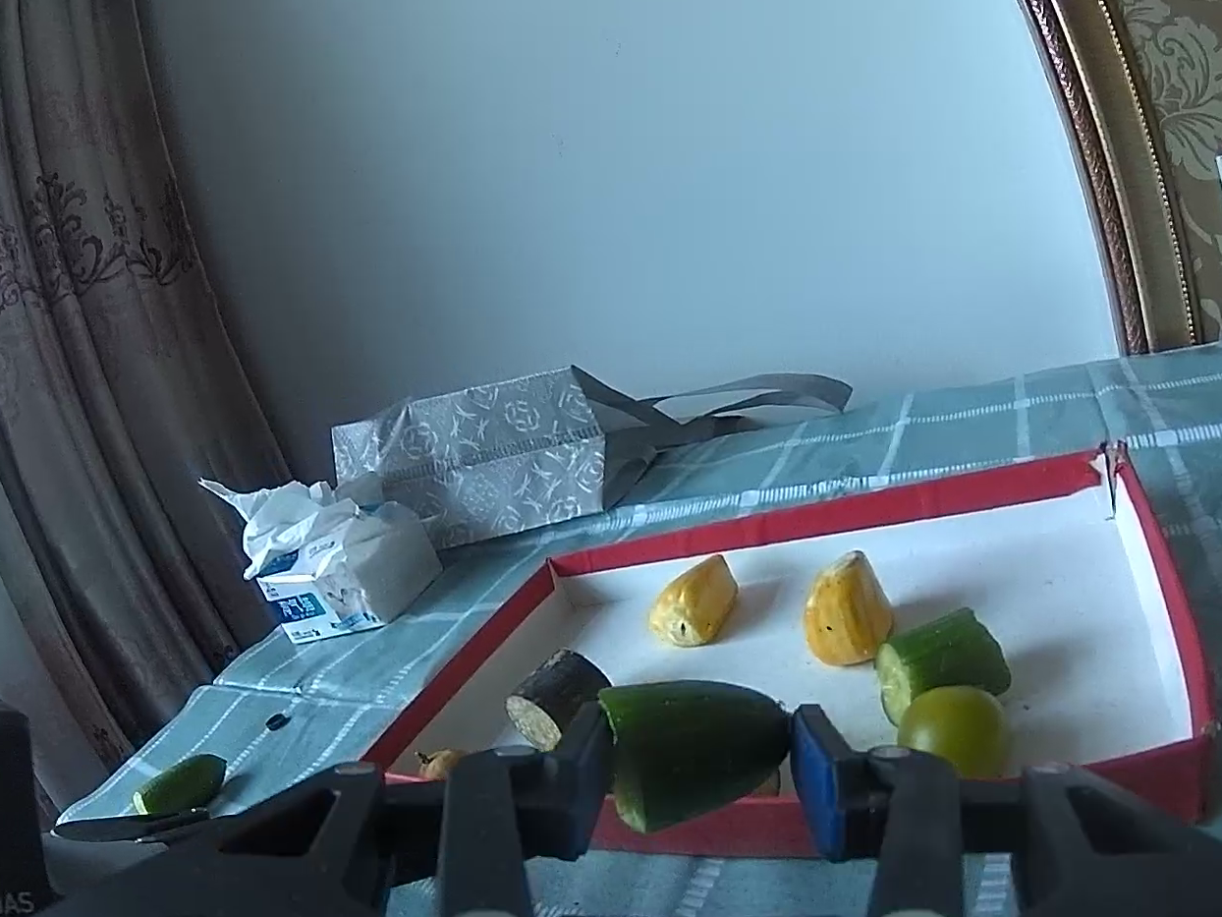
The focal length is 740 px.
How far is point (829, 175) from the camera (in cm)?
64.5
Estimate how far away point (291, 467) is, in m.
1.144
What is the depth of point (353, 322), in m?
0.954
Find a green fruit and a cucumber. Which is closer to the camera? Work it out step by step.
Green fruit: at (958, 724), depth: about 19.0 cm
Cucumber: at (695, 742), depth: about 12.7 cm
Comparison: 12.7 < 19.0
Closer: cucumber
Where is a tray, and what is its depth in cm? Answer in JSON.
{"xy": [1056, 547], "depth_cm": 29.3}
